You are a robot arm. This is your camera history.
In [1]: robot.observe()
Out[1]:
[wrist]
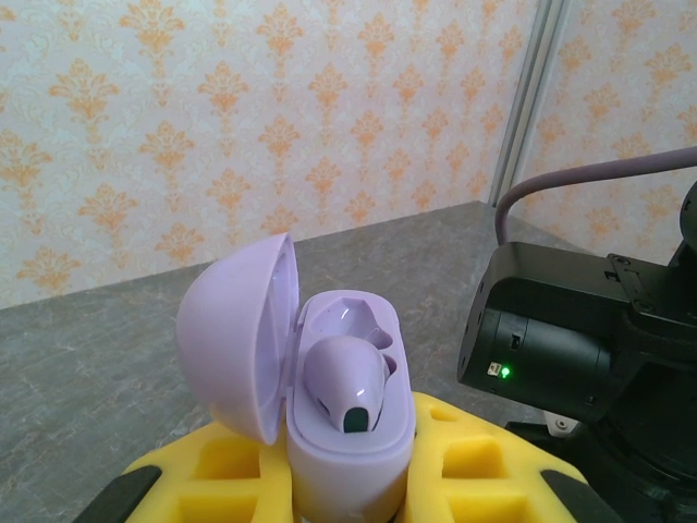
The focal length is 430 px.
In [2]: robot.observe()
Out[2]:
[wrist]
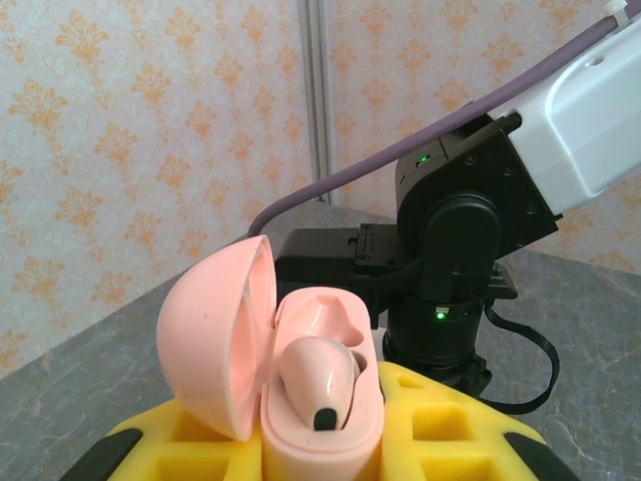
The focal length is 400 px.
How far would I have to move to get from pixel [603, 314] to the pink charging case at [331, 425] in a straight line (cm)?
56.2

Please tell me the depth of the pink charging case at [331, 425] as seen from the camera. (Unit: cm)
5.8

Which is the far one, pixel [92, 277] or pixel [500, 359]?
pixel [92, 277]

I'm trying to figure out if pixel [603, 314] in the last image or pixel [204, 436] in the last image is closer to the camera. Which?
pixel [204, 436] in the last image

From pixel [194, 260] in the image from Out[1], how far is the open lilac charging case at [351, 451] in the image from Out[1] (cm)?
55.3

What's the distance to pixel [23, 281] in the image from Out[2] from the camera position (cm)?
46.2

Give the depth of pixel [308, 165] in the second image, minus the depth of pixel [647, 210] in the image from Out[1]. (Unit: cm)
18.6

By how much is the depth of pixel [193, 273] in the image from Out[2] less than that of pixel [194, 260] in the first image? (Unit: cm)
50.4

